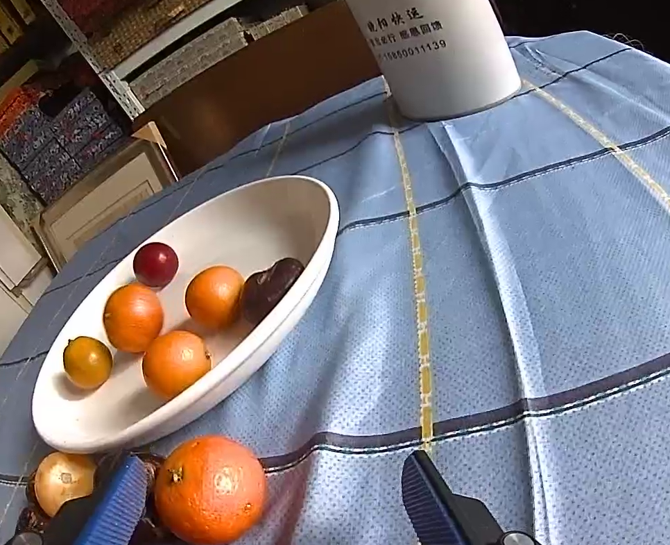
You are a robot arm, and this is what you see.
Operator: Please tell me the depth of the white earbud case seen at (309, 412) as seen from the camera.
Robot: I'd need a view that shows the white earbud case, and this one doesn't.
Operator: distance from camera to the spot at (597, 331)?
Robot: about 5.9 in
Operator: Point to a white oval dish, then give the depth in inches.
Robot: (107, 421), 8.9 in
